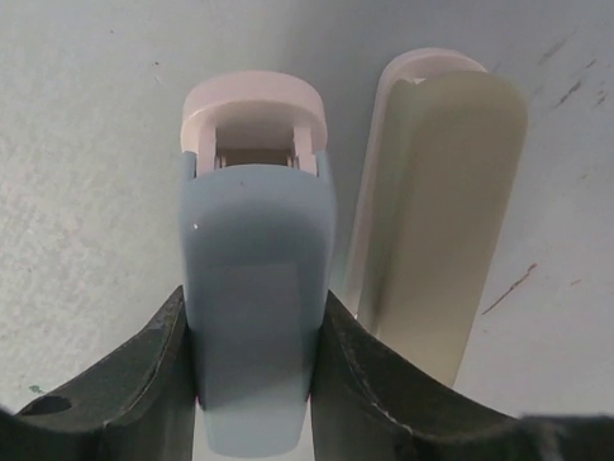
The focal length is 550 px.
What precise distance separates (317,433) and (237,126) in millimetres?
74

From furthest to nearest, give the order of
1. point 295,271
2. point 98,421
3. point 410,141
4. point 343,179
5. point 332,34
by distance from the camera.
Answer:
point 343,179 > point 332,34 > point 410,141 > point 295,271 > point 98,421

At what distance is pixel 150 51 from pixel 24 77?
36mm

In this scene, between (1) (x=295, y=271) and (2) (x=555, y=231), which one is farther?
(2) (x=555, y=231)

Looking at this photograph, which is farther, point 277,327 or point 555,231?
point 555,231

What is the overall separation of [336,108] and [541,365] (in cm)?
13.6

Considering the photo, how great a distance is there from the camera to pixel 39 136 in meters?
0.153

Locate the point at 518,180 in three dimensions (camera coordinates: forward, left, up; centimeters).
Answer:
(17.6, -6.5, 1.6)

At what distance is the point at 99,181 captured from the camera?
6.41 inches

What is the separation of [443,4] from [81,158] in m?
0.110

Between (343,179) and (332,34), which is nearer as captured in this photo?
(332,34)

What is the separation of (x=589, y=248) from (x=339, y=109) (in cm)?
10.1

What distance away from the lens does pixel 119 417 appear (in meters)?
0.062

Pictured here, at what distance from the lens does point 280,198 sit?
0.091 metres

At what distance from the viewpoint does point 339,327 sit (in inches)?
4.28

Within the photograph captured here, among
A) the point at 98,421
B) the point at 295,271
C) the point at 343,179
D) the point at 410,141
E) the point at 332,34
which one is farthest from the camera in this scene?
the point at 343,179

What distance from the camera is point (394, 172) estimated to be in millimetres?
132

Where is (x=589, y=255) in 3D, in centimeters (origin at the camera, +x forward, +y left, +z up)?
(19.4, -9.6, -0.8)

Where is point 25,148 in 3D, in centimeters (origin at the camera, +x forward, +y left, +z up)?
(15.5, 8.3, 2.4)

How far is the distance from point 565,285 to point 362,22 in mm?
120

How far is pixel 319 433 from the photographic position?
0.125 metres

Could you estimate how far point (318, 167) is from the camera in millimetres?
101

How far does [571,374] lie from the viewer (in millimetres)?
225
